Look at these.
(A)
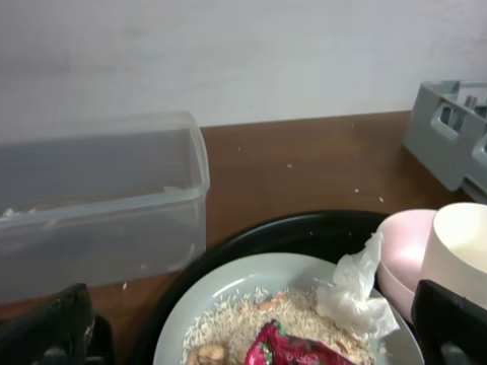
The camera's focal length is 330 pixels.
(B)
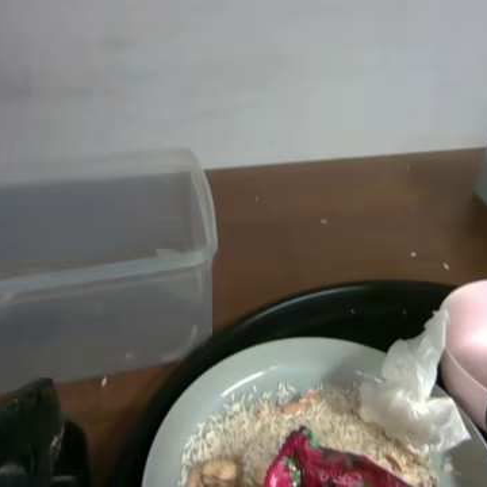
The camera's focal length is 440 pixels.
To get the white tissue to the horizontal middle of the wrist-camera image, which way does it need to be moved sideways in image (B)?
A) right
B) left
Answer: B)
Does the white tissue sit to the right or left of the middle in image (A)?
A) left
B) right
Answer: B)
